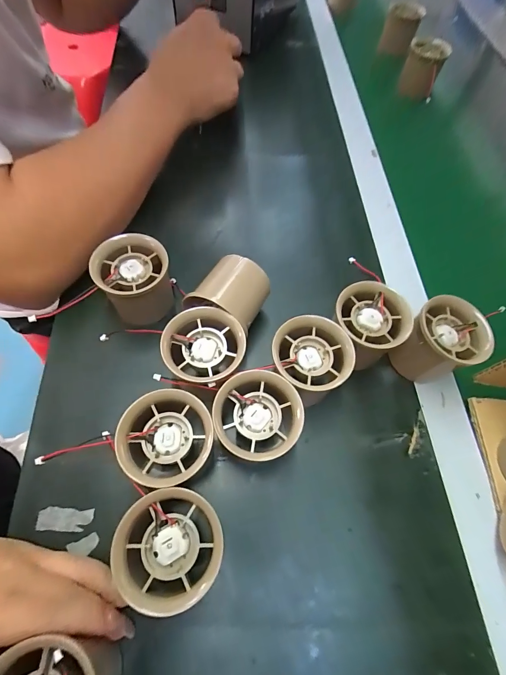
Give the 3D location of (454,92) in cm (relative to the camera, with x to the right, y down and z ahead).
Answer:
(72.1, -87.4, 118.8)

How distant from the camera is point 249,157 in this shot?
1.357 ft

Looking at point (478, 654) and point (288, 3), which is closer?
point (478, 654)

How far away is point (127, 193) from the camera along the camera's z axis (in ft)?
0.926

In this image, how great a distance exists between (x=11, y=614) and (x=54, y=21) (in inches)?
31.35

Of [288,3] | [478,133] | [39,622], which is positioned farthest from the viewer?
[478,133]

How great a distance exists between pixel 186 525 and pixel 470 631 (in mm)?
189

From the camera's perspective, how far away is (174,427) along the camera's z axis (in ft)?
0.663

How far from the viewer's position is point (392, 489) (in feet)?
0.753

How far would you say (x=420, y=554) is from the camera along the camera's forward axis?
209 mm

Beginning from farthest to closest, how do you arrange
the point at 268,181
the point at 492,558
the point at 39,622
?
the point at 268,181 → the point at 492,558 → the point at 39,622

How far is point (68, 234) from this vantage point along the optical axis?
25.0cm

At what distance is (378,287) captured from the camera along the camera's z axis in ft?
0.810

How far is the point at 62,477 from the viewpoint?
0.739 feet

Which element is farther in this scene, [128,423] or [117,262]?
[117,262]

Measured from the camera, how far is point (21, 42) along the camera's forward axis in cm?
34.1

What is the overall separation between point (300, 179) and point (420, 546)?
40.5 cm

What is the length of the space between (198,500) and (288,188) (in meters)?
0.395

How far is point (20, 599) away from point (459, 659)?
0.246 metres

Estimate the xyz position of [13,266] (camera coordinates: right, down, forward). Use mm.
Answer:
(-167, -49, 229)

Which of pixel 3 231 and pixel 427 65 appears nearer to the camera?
pixel 3 231

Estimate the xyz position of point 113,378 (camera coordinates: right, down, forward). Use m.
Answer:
(-0.130, 0.038, 0.303)

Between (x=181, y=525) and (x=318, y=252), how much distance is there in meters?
0.387
